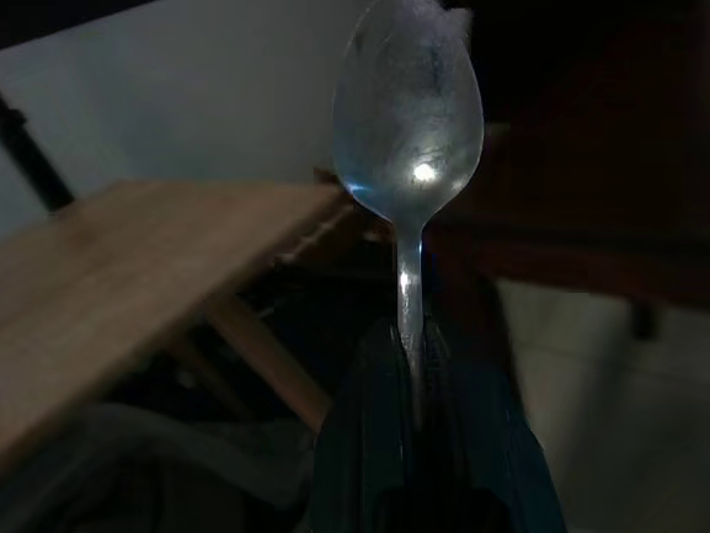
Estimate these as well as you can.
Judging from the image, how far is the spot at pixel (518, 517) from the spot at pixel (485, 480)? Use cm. Looks like 0.6 cm.
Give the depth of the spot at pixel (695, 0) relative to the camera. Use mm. Maybe 897 mm.
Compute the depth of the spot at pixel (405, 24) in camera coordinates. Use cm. Looks like 12.7 cm.
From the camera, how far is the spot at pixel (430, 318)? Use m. Its depth is about 0.098 m.
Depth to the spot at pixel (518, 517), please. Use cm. 6.4 cm.
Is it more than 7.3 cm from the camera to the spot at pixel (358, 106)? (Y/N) Y
